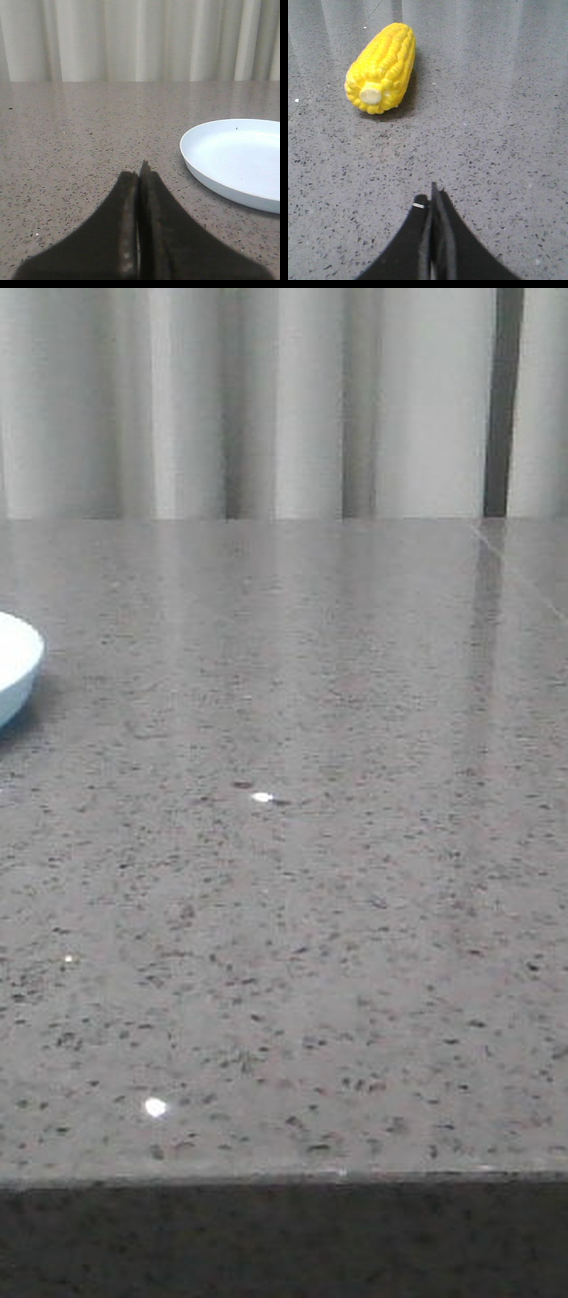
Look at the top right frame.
| three-part end effector move to the corn at column 383, row 67 | 3.8 cm to the left / 3.5 cm up / 14.4 cm forward |
